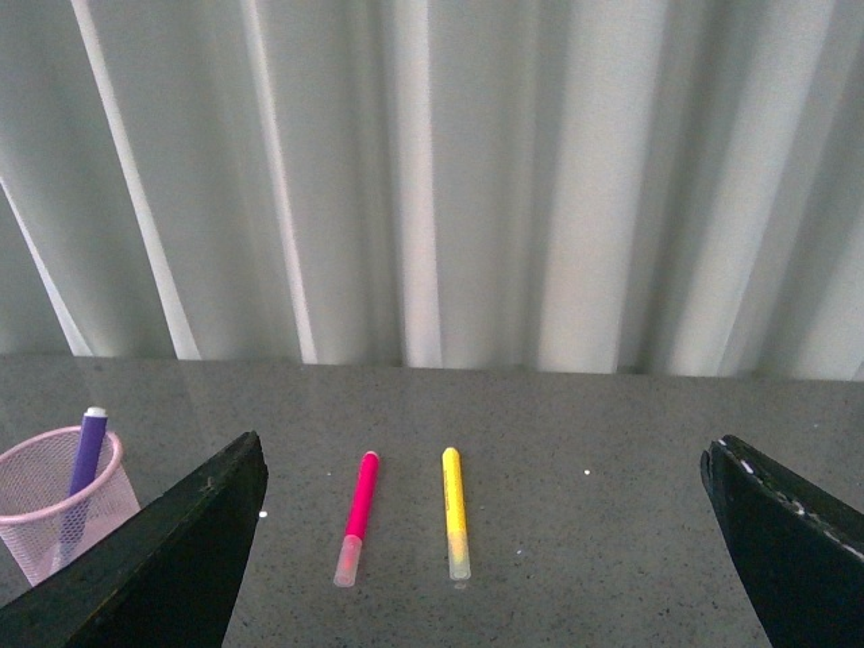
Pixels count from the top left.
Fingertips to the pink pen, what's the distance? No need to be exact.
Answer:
The fingertips are 14 inches from the pink pen.
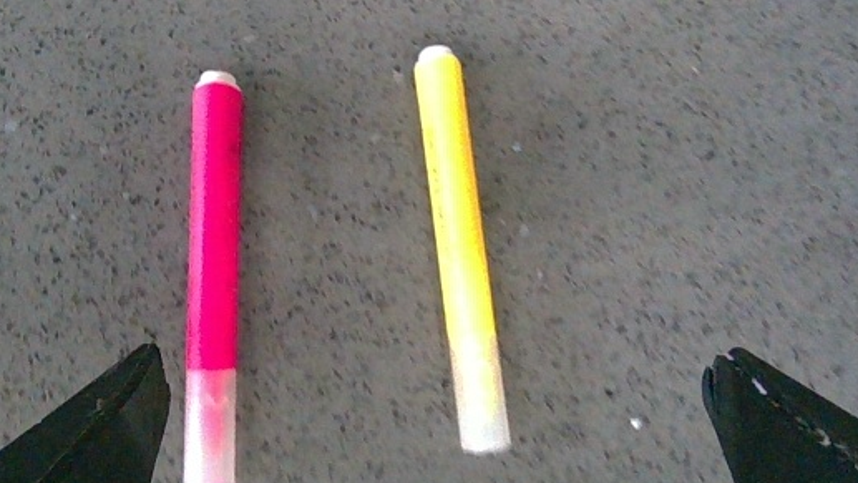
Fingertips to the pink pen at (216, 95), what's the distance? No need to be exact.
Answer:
The fingertips are 5 inches from the pink pen.
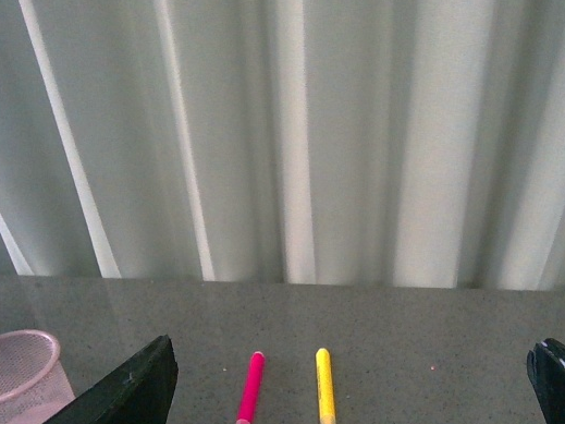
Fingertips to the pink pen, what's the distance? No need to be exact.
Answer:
The fingertips are 14 inches from the pink pen.
